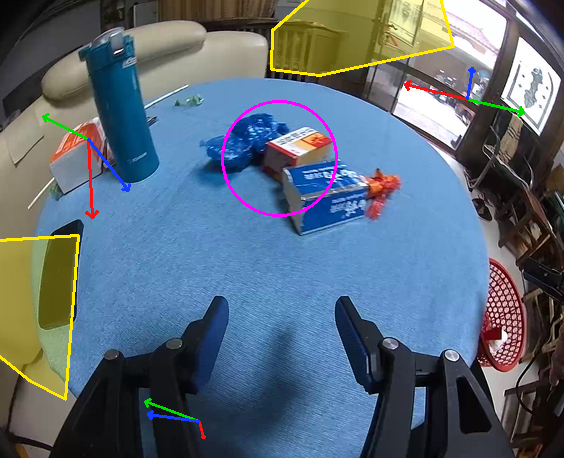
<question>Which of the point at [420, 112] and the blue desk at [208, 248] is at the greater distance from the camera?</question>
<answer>the point at [420, 112]</answer>
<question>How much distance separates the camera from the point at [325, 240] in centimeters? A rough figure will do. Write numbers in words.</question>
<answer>twenty-four centimetres</answer>
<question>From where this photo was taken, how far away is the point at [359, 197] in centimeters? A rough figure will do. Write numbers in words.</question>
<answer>twenty-five centimetres</answer>
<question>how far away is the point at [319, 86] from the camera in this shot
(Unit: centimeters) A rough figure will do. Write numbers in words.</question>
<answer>sixty-three centimetres</answer>
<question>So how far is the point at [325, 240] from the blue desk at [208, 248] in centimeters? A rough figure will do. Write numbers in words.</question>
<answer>twelve centimetres</answer>
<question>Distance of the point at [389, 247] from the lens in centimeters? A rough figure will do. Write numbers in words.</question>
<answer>twenty-four centimetres</answer>
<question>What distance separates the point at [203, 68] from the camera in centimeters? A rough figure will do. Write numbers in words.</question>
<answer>fifty-eight centimetres</answer>
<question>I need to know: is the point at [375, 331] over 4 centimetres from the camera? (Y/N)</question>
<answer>Y</answer>
